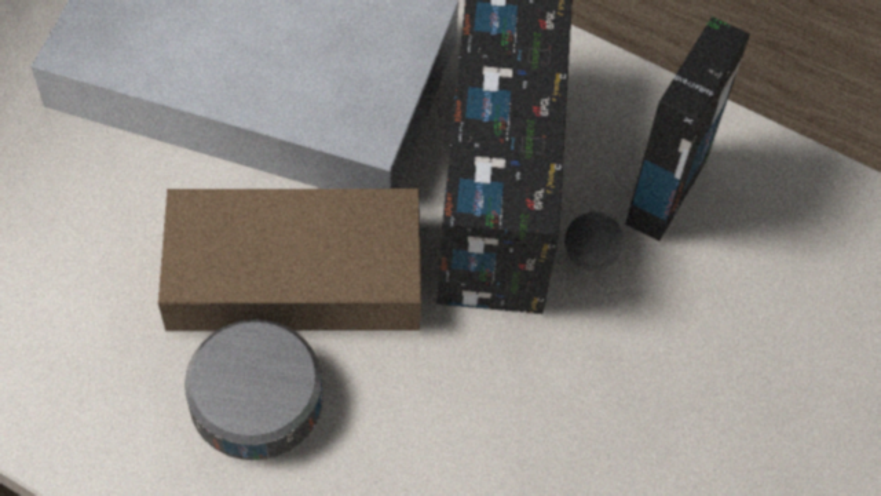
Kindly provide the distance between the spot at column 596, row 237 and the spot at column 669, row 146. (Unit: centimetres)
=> 8.4 centimeters.
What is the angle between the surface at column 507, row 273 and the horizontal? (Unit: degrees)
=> 90°.
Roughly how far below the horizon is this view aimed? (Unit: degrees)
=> 60°.
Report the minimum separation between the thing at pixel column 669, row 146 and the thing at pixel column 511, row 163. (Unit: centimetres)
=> 5.3 centimeters.
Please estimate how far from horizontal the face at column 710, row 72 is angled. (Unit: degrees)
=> 0°.
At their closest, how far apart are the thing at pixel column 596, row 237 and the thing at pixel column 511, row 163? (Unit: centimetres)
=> 1.0 centimeters.
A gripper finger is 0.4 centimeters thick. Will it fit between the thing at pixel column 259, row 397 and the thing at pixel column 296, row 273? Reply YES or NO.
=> YES.
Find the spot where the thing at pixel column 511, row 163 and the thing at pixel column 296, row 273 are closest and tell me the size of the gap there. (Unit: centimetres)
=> 1.1 centimeters.
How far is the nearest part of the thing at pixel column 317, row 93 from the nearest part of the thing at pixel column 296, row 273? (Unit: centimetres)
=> 0.8 centimeters.
